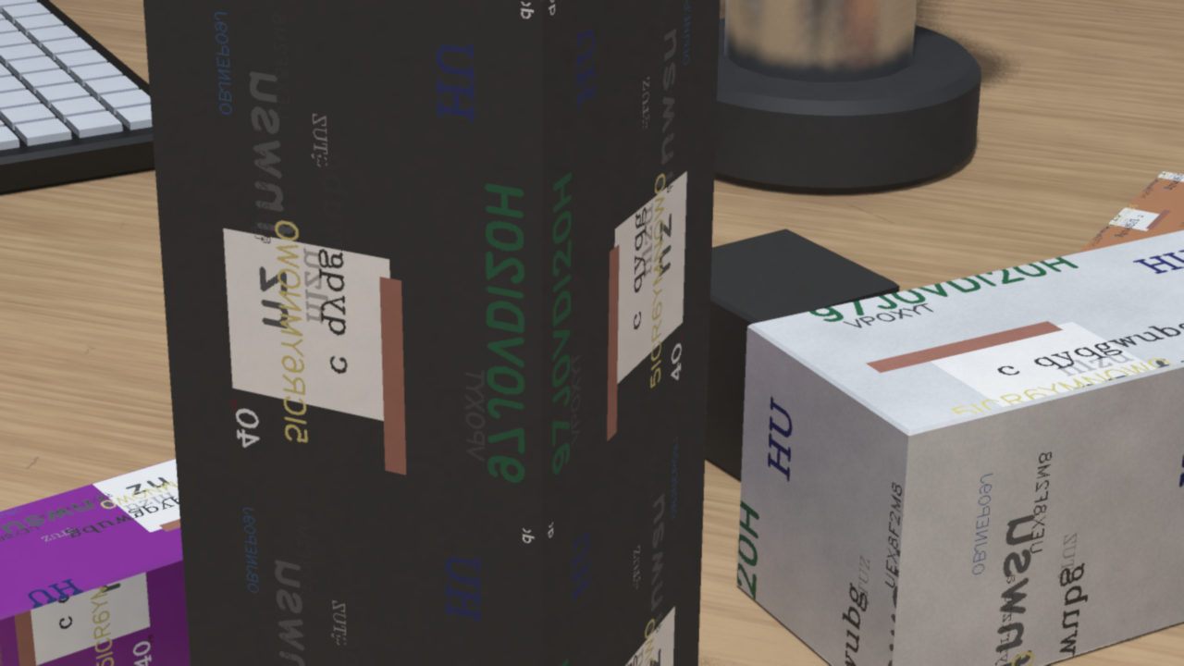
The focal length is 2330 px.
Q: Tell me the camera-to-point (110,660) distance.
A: 507 mm
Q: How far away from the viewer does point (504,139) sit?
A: 362 mm
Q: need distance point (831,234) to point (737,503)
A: 200 mm
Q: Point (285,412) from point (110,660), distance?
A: 131 mm
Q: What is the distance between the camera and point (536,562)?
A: 390 mm
